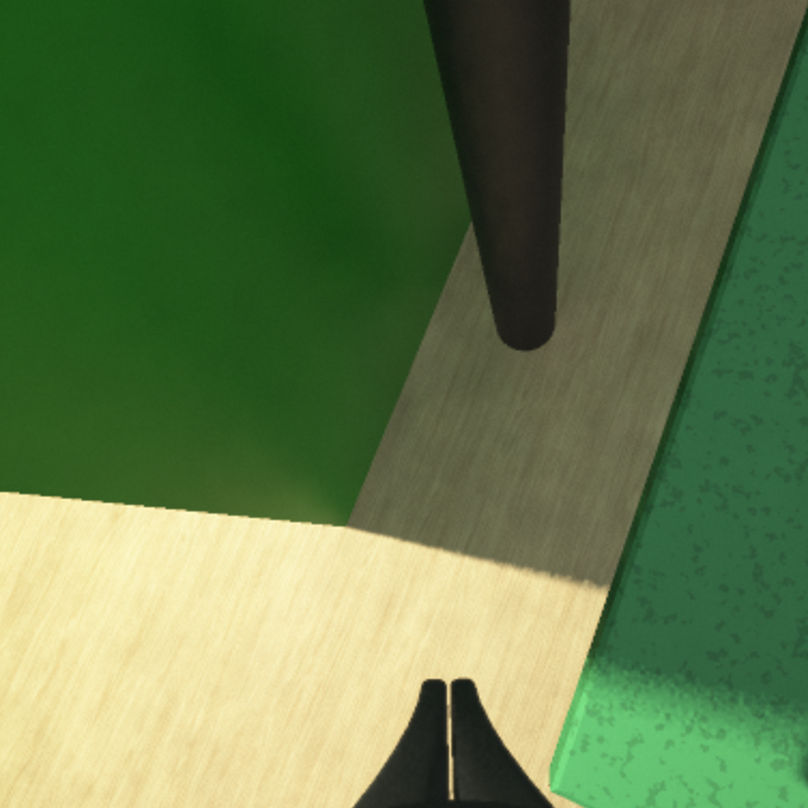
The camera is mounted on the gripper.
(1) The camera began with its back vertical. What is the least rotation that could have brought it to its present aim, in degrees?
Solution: Around 74 deg.
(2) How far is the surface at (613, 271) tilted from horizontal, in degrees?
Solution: Around 0 deg.
